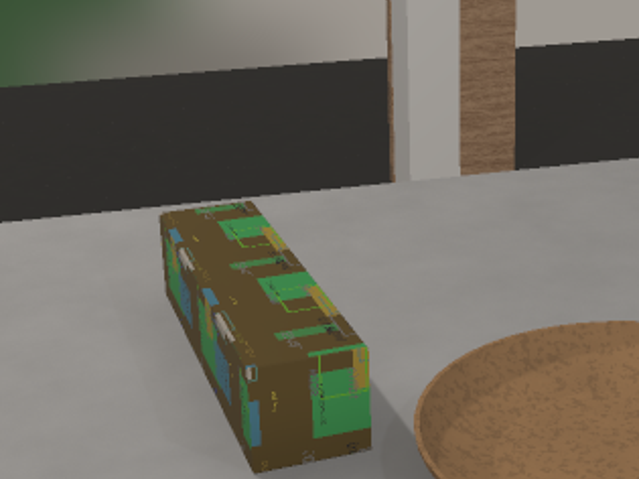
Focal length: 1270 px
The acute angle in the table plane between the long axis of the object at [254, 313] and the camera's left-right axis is 73 degrees.
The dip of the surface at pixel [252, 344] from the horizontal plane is 0 degrees.
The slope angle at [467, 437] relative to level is 20 degrees.
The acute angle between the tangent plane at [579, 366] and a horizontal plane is 23 degrees.
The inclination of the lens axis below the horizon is 21 degrees.
